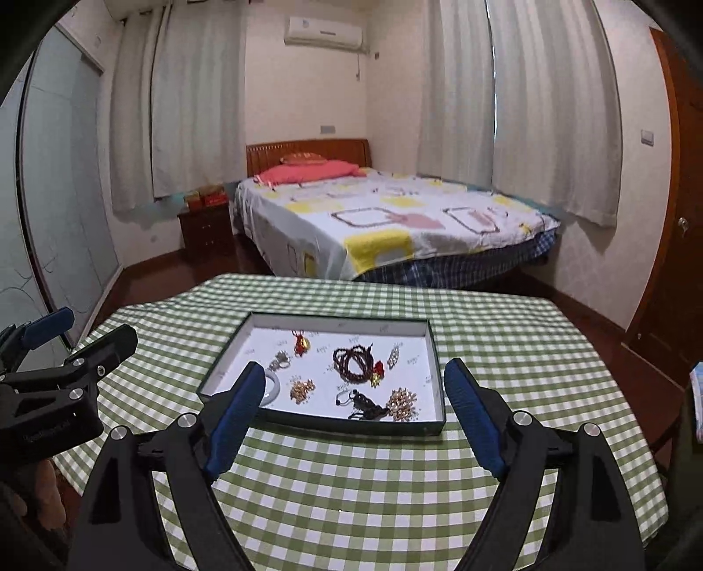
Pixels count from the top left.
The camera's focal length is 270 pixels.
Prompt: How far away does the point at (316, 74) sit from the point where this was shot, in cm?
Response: 213.0cm.

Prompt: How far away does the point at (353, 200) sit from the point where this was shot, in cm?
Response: 117.7cm.

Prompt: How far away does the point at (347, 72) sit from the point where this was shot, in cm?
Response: 225.9cm.

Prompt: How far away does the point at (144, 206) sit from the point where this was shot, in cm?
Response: 183.6cm.

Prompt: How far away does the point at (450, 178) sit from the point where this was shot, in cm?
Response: 188.1cm.

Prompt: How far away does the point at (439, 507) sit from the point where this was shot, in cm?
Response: 20.9cm.

